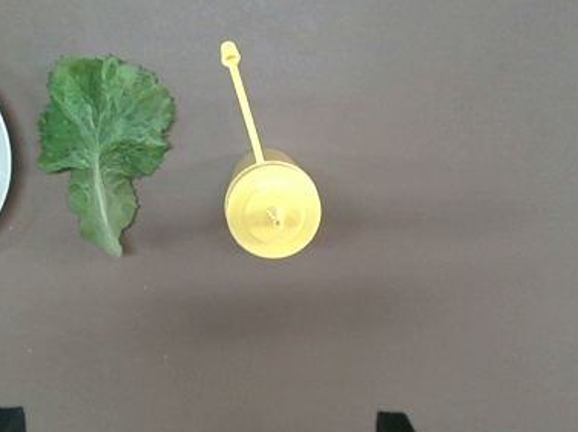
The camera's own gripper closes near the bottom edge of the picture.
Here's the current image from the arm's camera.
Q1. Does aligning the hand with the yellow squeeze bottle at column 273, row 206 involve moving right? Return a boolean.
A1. true

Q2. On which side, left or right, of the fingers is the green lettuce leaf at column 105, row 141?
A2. Pretty sure it's left.

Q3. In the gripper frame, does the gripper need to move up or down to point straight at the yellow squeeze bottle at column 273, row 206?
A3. It's up.

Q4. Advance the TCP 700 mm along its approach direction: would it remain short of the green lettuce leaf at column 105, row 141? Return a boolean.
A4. false

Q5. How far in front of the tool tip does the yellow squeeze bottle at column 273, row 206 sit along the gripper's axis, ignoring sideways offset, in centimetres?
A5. About 21.4 cm along the axis.

